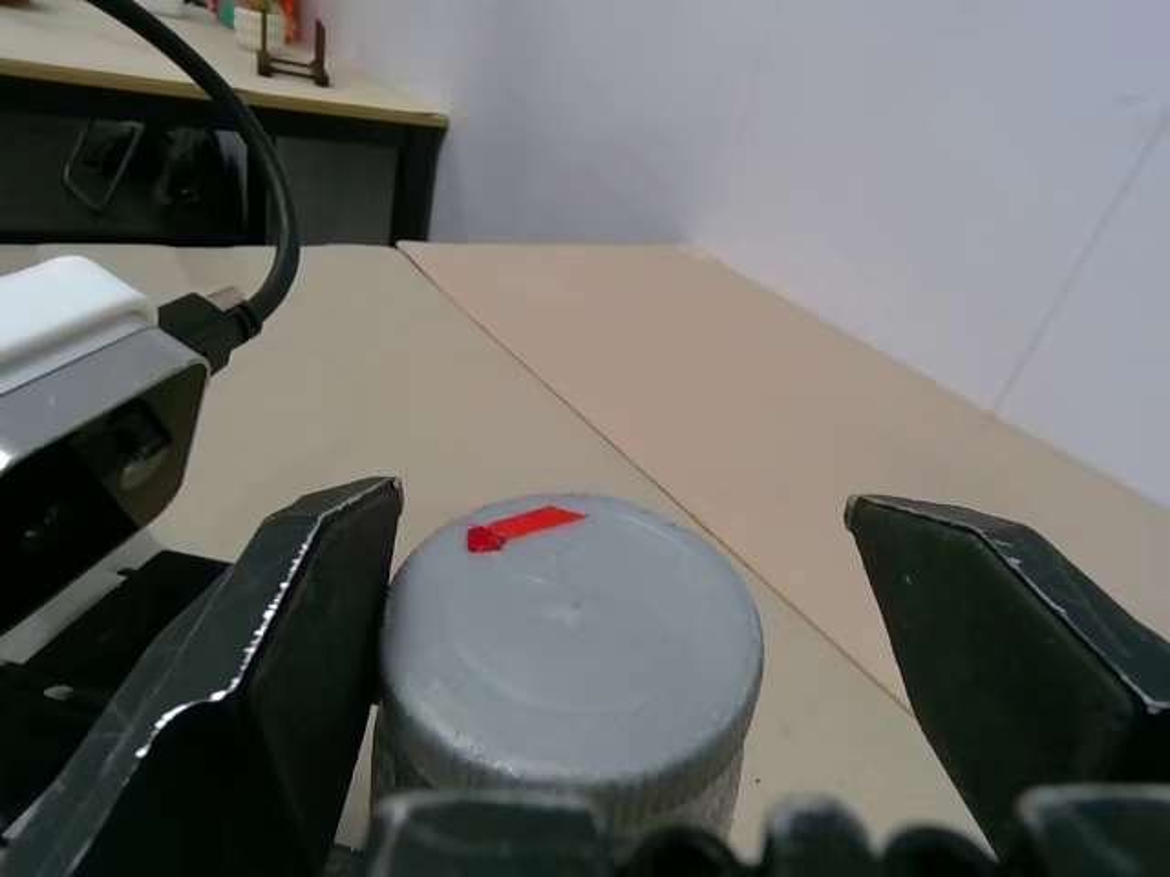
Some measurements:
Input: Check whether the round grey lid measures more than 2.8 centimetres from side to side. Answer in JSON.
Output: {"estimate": true}
